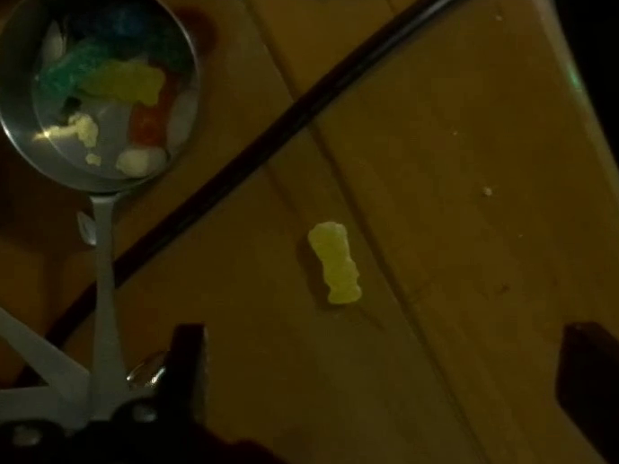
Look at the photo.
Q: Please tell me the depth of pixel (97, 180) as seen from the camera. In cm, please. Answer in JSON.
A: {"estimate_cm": 20.5}
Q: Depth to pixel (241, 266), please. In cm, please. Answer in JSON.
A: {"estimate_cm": 22.8}
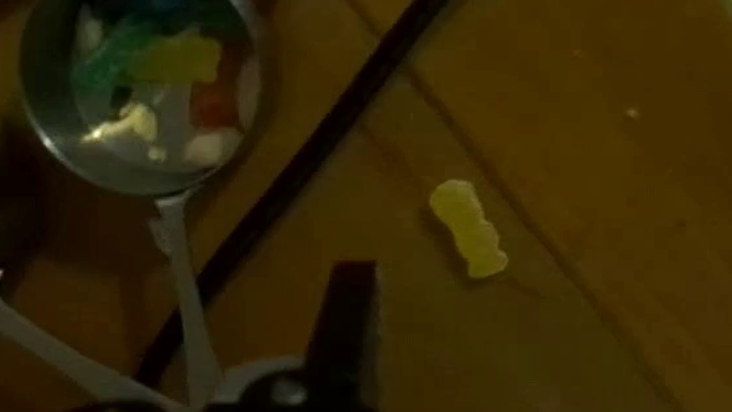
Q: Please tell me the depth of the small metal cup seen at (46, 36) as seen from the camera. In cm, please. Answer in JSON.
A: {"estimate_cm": 25.4}
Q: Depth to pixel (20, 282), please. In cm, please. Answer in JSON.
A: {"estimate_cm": 28.7}
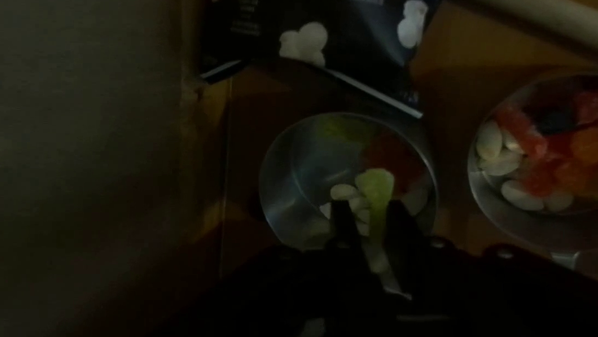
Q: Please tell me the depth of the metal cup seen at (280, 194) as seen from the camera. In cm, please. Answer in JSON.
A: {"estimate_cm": 21.2}
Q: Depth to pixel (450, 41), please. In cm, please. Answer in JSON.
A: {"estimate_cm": 18.5}
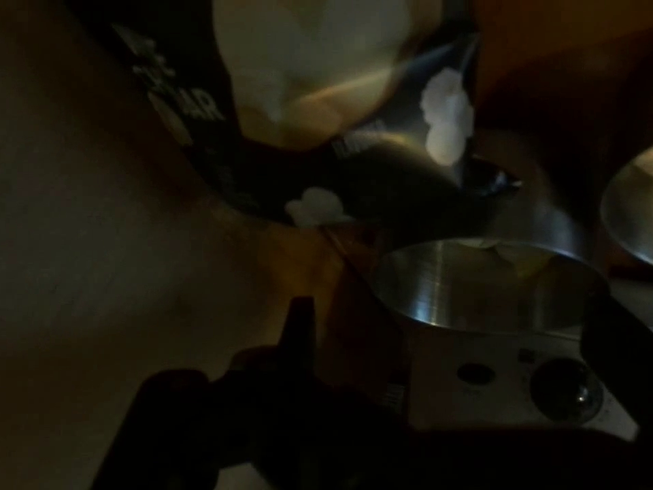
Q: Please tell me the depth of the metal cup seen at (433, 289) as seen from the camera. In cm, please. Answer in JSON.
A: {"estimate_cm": 21.9}
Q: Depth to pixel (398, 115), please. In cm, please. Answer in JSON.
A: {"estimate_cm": 11.3}
